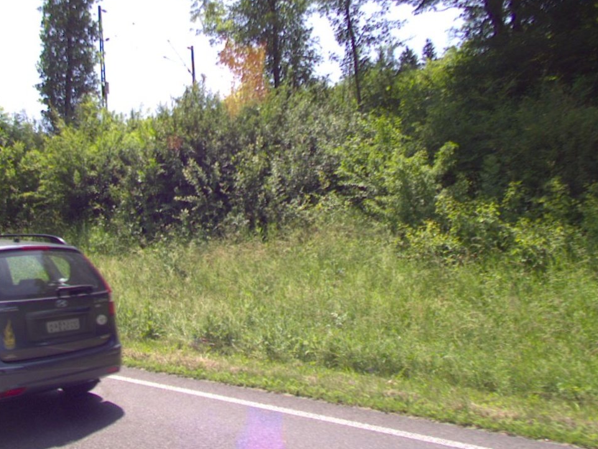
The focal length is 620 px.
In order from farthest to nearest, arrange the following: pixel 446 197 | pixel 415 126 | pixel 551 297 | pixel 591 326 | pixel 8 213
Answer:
pixel 8 213, pixel 415 126, pixel 446 197, pixel 551 297, pixel 591 326

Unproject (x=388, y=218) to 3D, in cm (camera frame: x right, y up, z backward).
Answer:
(199, 12, -1500)

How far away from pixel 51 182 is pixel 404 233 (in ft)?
38.8

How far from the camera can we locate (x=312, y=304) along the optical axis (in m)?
10.4

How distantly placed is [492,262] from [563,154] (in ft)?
13.6

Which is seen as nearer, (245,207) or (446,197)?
(446,197)

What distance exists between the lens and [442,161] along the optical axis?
13.4m

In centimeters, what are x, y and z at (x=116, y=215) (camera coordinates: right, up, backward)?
(-543, 27, -1796)

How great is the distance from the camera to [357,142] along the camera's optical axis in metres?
16.8

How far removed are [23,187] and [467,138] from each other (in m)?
14.6

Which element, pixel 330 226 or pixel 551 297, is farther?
pixel 330 226

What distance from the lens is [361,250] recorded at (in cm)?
1246

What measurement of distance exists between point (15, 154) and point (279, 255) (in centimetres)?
1250

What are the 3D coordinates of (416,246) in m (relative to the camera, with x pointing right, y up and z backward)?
(2.19, -0.43, -12.67)

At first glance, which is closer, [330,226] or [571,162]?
[571,162]

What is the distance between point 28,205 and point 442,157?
13.8 metres

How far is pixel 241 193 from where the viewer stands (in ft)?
52.3

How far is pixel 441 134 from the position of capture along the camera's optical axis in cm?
1556

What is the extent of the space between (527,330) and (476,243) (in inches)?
122

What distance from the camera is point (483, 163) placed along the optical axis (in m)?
15.8

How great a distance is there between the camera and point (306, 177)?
16148 millimetres

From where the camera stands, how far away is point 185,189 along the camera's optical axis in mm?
16234

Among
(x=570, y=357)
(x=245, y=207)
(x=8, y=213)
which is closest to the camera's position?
(x=570, y=357)
